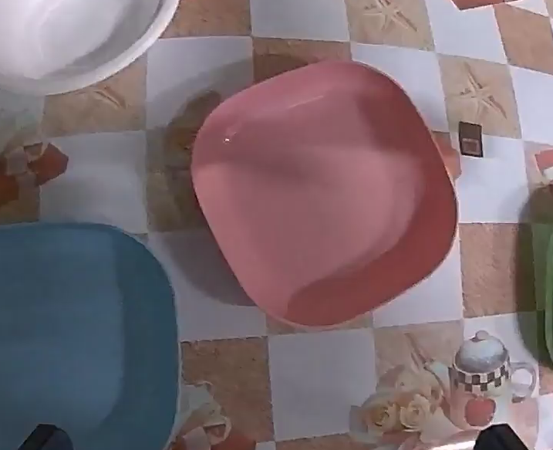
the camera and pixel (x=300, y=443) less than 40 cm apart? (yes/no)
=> Yes
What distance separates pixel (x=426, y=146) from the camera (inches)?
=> About 12.2 in
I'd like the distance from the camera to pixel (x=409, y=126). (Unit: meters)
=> About 0.312 m
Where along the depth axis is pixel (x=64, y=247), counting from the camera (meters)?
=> About 0.265 m
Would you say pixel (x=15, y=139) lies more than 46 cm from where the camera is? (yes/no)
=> No
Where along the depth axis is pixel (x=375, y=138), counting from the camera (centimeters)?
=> About 31.7 cm
